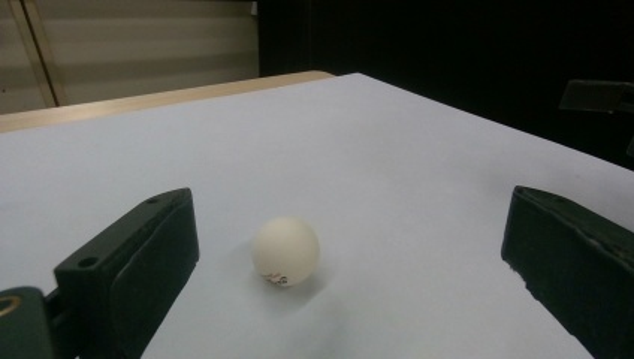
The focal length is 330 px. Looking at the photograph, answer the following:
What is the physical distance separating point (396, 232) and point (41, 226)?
245 millimetres

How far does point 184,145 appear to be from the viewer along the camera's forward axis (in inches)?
12.48

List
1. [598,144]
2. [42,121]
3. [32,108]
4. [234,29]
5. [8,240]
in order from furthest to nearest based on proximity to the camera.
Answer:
[234,29] → [32,108] → [598,144] → [42,121] → [8,240]

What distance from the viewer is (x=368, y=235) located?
24.2 centimetres

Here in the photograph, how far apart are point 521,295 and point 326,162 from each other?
0.632 ft

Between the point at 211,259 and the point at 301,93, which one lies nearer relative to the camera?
the point at 211,259

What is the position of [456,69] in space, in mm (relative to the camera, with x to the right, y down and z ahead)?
(386, -305, 894)

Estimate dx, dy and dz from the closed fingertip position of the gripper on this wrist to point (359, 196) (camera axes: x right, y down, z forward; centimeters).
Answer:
(2.7, 0.7, 16.9)

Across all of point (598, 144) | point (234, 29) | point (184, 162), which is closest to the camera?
point (184, 162)

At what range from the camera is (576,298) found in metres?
0.061

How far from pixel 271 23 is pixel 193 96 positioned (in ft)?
3.396

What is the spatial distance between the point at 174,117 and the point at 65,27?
1211 millimetres

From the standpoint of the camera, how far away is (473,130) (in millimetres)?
443

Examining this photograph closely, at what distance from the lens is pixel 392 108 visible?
47.7 cm

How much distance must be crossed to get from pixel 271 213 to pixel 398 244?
0.098 meters

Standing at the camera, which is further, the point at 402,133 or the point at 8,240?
the point at 402,133

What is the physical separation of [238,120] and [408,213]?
224mm

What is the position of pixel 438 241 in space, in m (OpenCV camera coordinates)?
(0.092, 0.047, 0.246)

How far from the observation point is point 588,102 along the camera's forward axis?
258mm

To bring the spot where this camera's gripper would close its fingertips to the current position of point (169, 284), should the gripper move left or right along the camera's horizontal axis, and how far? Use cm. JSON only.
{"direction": "left", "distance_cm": 4.2}

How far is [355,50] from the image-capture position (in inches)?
47.00

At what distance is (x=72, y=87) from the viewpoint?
4.167 feet

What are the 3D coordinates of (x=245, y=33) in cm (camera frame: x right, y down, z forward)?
(-37.3, -76.6, 169.4)

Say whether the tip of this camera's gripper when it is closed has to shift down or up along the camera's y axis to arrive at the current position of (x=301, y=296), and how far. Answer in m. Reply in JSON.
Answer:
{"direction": "down", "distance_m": 0.061}

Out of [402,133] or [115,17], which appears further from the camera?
[115,17]

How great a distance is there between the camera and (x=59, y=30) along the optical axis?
3.833 ft

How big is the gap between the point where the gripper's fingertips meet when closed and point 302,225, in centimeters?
8.0
